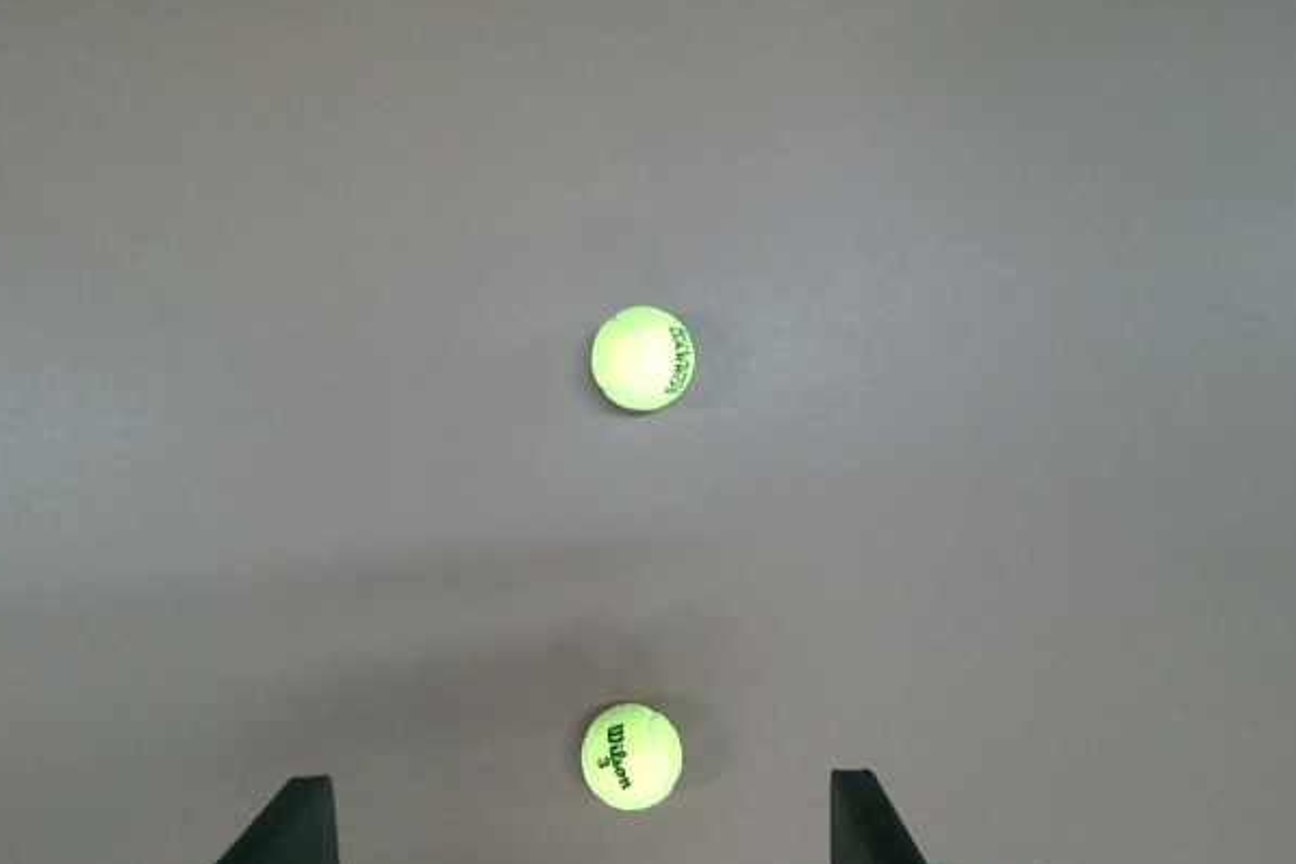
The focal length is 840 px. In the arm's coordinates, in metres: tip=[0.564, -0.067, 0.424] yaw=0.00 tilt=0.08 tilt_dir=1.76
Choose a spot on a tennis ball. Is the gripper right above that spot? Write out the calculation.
Tennis ball: at (641, 352)
Going straight down, the gripper lands at: (627, 540)
Gap right in the image ≈ 0.012 m
Gap up in the image ≈ 0.125 m
Image right, in the arm's axes = (cos(yaw), sin(yaw)) = (cos(0.00), sin(0.00)) = (1.000, 0.000)
Image up, in the arm's axes = (-sin(yaw), cos(yaw)) = (0.000, 1.000)
Move = gap right × image right + gap up × image up = 0.012 × (1.000, 0.000) + 0.125 × (0.000, 1.000) = (0.012, 0.125) m
Goal = tip + move = (0.564, -0.067) + (0.012, 0.125) = (0.576, 0.058) m
Distance to move = √(0.012² + 0.125²) = 0.126 m
Lined up (within 0.02 m)? 0.126 ≥ 0.02, so no
